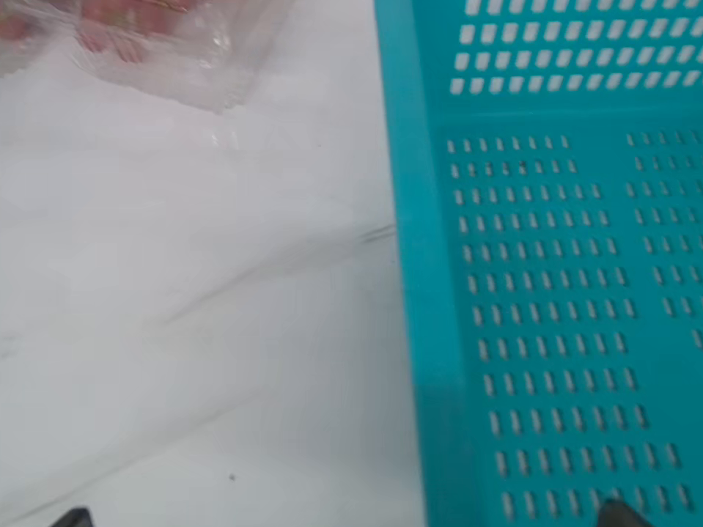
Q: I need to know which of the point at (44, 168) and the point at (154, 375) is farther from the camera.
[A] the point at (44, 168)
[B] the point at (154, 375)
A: A
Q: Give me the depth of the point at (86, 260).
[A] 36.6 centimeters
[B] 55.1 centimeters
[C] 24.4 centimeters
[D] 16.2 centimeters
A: C
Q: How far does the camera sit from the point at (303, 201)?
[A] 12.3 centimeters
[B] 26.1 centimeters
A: B
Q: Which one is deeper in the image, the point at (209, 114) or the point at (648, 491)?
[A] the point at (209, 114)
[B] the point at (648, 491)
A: A
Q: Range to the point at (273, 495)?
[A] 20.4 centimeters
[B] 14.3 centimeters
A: A
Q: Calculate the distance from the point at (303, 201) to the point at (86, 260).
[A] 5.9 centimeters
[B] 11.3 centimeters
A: B
